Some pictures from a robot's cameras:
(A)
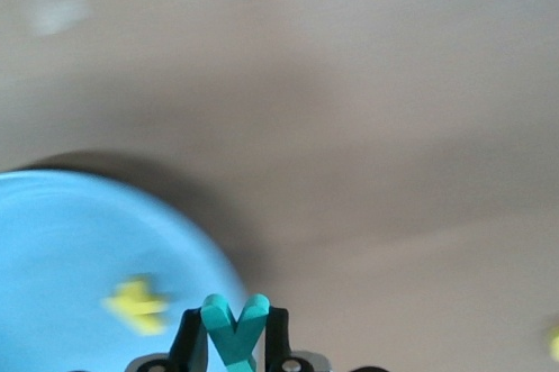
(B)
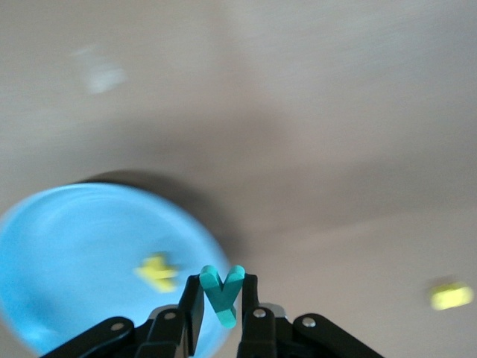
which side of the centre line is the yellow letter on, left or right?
Left
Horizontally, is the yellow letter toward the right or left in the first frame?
Left
